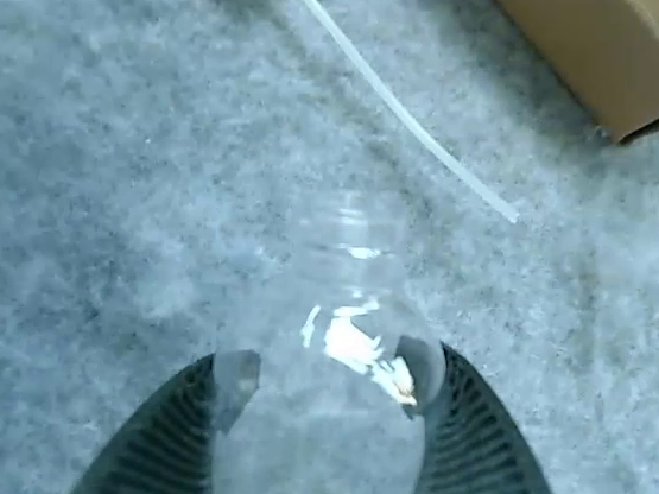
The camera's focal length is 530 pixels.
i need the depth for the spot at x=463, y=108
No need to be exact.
0.17 m

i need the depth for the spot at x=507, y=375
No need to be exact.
0.16 m

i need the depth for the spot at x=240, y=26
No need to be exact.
0.16 m

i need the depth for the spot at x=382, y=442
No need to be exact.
0.10 m

